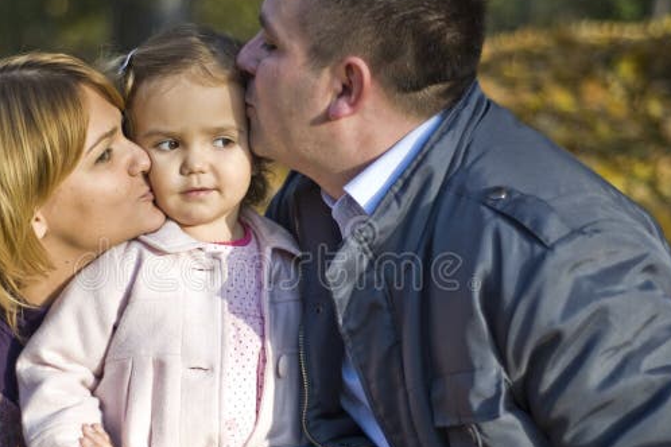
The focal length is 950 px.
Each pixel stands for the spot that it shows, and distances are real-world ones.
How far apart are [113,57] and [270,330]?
0.92m

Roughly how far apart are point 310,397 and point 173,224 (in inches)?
21.1

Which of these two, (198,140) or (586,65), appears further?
(586,65)

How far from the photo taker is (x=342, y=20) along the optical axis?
217 centimetres

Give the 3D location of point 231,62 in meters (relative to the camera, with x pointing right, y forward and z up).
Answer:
(-0.26, 2.36, 0.40)

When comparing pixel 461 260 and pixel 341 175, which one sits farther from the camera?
pixel 341 175

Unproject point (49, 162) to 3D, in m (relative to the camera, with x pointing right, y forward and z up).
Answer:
(-0.65, 2.15, 0.14)

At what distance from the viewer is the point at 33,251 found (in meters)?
2.17

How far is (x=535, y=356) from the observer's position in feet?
5.68

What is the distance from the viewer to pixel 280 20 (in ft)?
7.40

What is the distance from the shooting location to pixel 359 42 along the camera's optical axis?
217 centimetres

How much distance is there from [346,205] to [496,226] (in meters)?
0.51

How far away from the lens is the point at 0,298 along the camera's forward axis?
213 centimetres

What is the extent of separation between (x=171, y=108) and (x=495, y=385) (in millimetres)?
1038

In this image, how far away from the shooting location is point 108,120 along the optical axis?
226 cm

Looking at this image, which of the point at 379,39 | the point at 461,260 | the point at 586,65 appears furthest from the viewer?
the point at 586,65

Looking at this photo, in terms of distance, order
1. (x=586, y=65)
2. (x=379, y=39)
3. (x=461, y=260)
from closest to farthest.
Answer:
(x=461, y=260)
(x=379, y=39)
(x=586, y=65)

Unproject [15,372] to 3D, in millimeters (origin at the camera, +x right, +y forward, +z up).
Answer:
(-733, 2134, -341)

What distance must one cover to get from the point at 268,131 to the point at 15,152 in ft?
1.94

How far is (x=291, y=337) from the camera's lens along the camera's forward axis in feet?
7.56

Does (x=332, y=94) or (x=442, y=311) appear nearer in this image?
(x=442, y=311)

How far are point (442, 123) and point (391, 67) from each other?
18cm

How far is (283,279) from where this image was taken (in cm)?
239
